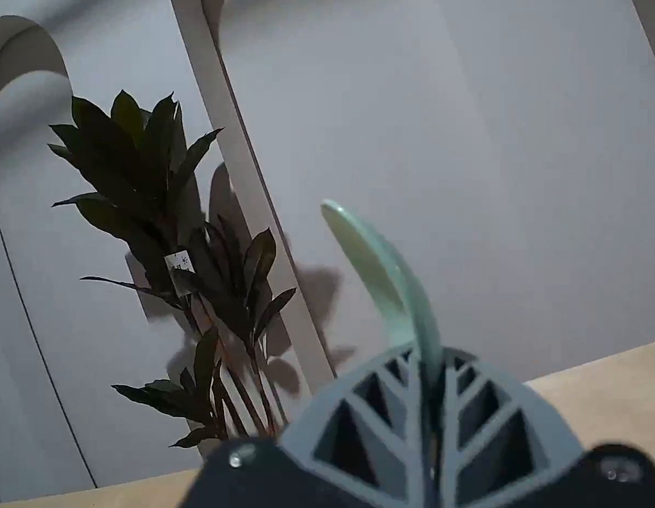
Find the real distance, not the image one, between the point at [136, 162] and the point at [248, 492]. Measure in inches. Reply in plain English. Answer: The 3D distance between the point at [136, 162] and the point at [248, 492] comes to 63.0in.
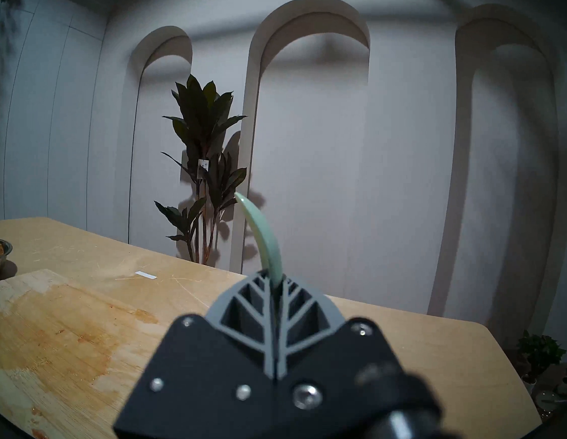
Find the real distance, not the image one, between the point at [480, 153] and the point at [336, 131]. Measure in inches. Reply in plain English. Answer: The 3D distance between the point at [480, 153] and the point at [336, 131] comes to 35.6in.
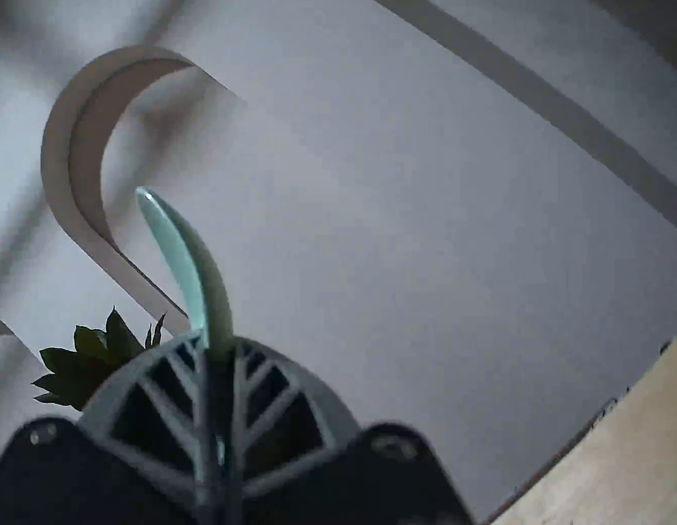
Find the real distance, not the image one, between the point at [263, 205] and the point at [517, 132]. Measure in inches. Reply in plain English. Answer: The 3D distance between the point at [263, 205] and the point at [517, 132] comes to 33.9in.
